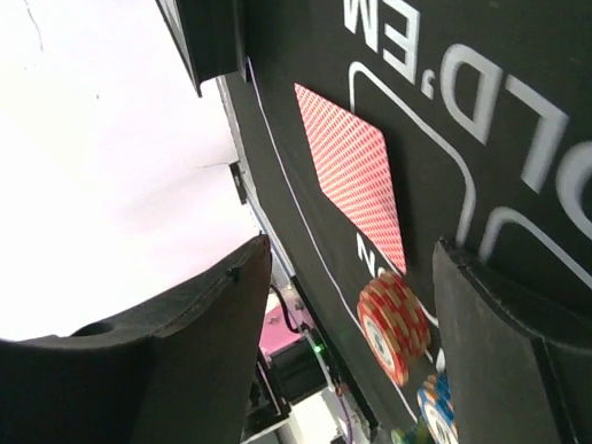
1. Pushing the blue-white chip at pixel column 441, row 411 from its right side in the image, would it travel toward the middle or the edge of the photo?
the middle
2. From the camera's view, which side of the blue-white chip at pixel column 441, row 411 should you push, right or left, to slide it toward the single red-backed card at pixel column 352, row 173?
right
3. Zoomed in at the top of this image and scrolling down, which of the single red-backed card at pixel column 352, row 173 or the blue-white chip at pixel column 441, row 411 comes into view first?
the single red-backed card
